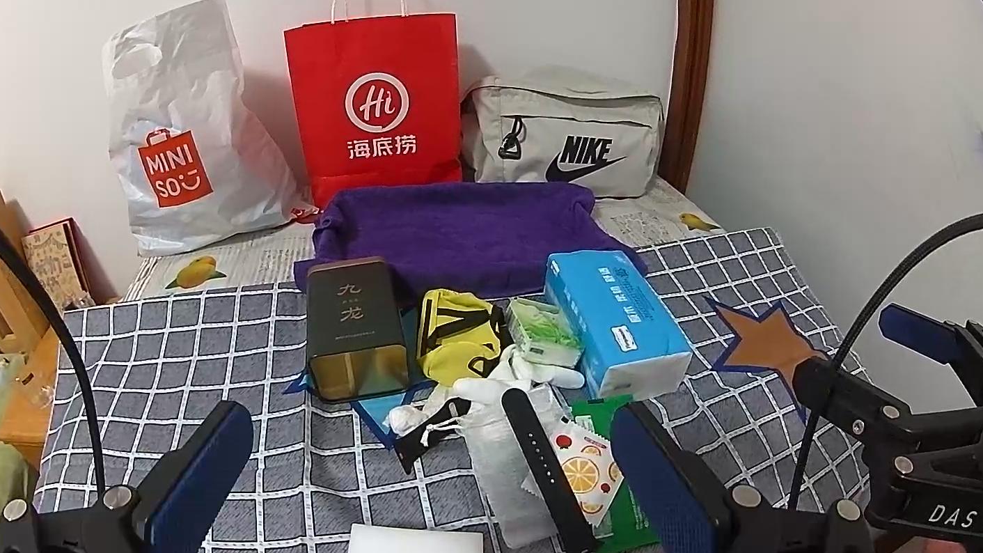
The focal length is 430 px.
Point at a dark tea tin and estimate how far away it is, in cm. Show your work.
Pixel: (357, 332)
Edge pixels: (306, 339), (402, 320)
Size in pixels = √((402 - 306)² + (339 - 320)²) = 98 px
True size ≈ 7.9 cm
Depth = focal length · true size / size in pixels = 430 · 7.9 / 98 = 34.7 cm
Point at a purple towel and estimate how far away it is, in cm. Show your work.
Pixel: (454, 235)
Edge pixels: (313, 254), (616, 238)
Size in pixels = √((616 - 313)² + (254 - 238)²) = 303 px
True size ≈ 35.1 cm
Depth = focal length · true size / size in pixels = 430 · 35.1 / 303 = 49.8 cm
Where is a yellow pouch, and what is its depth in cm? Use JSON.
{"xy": [458, 332], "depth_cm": 38.8}
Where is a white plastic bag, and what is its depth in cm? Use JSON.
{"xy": [183, 127], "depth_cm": 42.4}
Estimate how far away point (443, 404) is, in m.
0.323
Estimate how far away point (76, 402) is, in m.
0.320
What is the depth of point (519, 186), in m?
0.603
